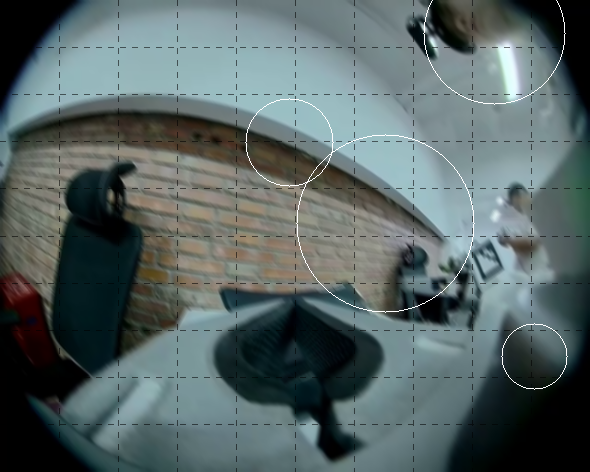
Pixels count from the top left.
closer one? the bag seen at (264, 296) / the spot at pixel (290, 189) the bag seen at (264, 296)
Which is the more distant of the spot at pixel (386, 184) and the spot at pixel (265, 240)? the spot at pixel (386, 184)
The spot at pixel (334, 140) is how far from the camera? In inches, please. 19.3in
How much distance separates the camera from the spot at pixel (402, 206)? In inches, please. 34.2in
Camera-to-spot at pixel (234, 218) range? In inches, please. 18.2in
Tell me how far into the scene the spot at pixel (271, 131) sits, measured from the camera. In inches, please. 17.4in
